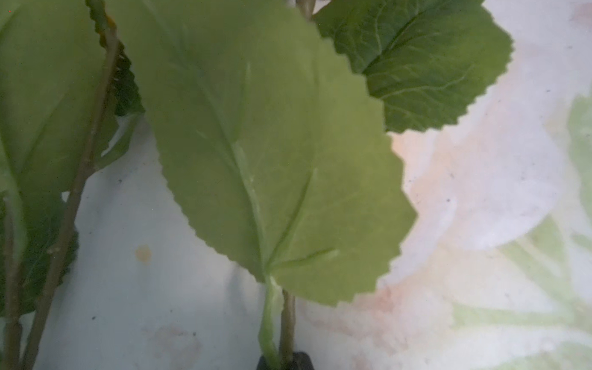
The thin sunflower stem located at (x=288, y=325) lies at roughly 9.2 cm from the camera.
The range from the camera to pixel (x=160, y=274) is 10.2 cm.
Looking through the camera, pixel (x=448, y=78) is about 8.9 cm away.
The distance from the camera to pixel (x=3, y=350) comes out to 9.8 cm.
Measured from the camera, pixel (x=515, y=213) is 9.7 cm away.
